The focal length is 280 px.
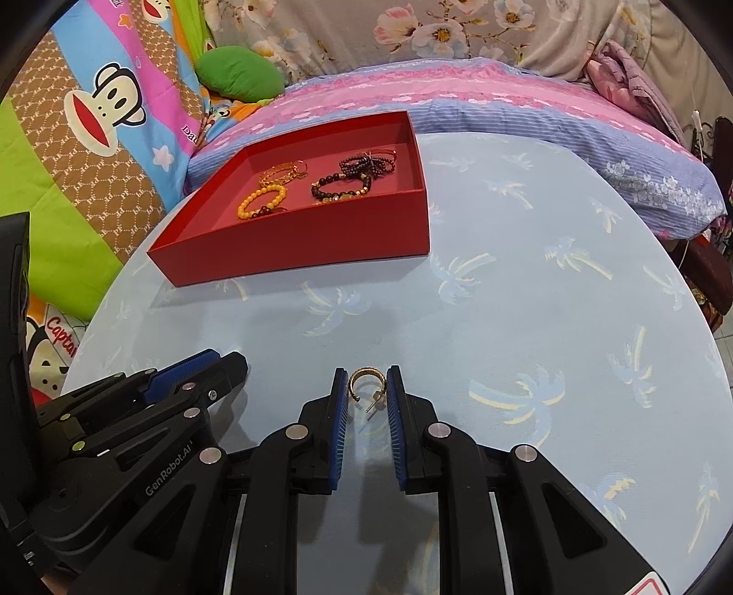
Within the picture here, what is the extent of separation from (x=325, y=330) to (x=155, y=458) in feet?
0.400

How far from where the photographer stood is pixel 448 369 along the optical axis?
0.138 meters

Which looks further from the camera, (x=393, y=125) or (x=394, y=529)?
(x=393, y=125)

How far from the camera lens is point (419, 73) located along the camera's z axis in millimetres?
671

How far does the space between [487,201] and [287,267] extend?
0.575 ft

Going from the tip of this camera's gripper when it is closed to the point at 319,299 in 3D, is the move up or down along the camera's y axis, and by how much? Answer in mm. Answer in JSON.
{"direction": "up", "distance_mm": 42}

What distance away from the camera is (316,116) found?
0.418 meters

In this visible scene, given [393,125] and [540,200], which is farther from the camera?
[393,125]

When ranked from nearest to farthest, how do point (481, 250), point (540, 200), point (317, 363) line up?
point (317, 363) < point (481, 250) < point (540, 200)

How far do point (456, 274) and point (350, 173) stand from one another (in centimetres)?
17.8

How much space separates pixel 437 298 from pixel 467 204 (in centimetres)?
10.7

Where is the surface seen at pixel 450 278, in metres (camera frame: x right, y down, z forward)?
(0.052, -0.019, 0.173)

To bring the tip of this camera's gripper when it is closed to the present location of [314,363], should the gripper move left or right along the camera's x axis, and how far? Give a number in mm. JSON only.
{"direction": "left", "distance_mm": 31}

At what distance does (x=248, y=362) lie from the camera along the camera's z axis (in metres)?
0.164

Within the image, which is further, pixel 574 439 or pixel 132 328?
pixel 132 328

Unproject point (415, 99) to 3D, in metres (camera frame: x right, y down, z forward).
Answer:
(0.085, -0.376, 0.405)

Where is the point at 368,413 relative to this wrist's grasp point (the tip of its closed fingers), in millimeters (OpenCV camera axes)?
(-1, 15, 3)

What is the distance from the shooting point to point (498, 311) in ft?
0.496

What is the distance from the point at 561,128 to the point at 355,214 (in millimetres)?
426

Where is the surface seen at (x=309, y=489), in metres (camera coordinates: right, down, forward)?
(-0.016, 0.048, 0.063)

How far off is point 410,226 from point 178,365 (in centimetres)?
16.3

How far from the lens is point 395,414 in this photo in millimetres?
88

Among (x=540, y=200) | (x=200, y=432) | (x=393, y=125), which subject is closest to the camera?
(x=200, y=432)

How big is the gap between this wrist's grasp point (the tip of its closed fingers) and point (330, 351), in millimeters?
38

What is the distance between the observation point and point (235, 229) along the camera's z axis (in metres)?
0.176

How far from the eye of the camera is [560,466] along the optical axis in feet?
0.304

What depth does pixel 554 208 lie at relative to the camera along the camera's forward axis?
0.199m
